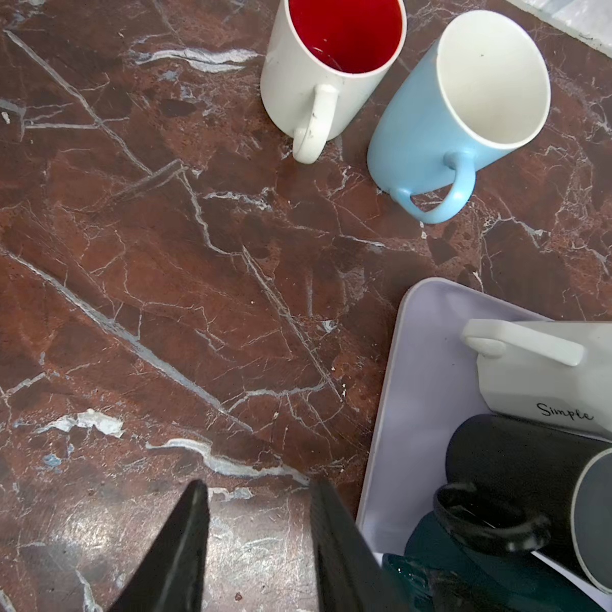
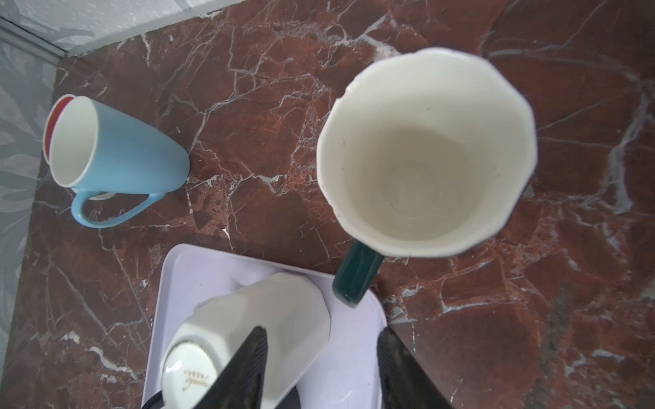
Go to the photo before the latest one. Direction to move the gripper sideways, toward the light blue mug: right.
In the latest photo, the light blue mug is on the left.
